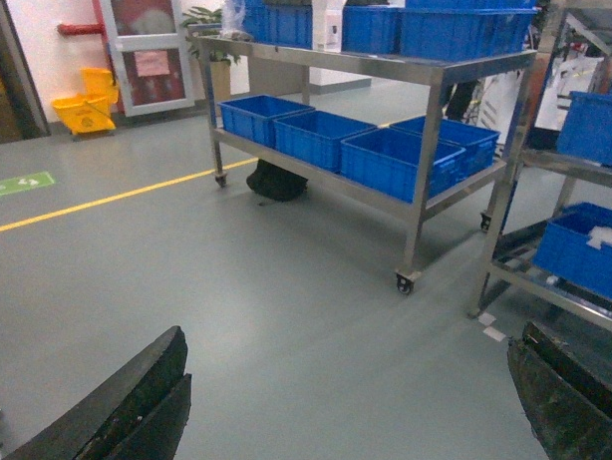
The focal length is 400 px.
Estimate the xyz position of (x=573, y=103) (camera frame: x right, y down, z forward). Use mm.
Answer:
(772, -366, 1143)

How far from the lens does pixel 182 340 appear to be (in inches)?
3.95

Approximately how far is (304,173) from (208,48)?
2.971 feet

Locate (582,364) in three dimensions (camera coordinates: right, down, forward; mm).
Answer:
(55, 27, 77)

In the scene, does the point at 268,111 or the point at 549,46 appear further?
the point at 268,111

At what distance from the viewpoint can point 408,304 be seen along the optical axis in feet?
5.329

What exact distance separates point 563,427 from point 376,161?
1.594m

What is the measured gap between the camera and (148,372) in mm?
81

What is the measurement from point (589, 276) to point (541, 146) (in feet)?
1.507

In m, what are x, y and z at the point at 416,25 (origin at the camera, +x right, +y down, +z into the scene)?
(0.430, -0.800, 1.577)

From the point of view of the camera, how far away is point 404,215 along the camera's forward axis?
1551mm

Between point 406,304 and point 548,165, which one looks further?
point 406,304

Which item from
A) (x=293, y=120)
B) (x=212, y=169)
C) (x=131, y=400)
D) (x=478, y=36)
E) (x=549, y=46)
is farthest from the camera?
(x=212, y=169)

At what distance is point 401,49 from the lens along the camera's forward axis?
5.484ft

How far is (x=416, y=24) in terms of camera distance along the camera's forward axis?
62.01 inches

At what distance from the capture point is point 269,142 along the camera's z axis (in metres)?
2.122

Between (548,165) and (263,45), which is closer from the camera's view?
(548,165)

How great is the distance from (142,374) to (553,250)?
1.542m

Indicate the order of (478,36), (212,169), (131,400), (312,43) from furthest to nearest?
(212,169), (312,43), (478,36), (131,400)

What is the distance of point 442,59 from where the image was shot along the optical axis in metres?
1.541

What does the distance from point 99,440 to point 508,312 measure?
69.17 inches

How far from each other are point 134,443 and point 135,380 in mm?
13

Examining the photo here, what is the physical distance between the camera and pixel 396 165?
1.558 m
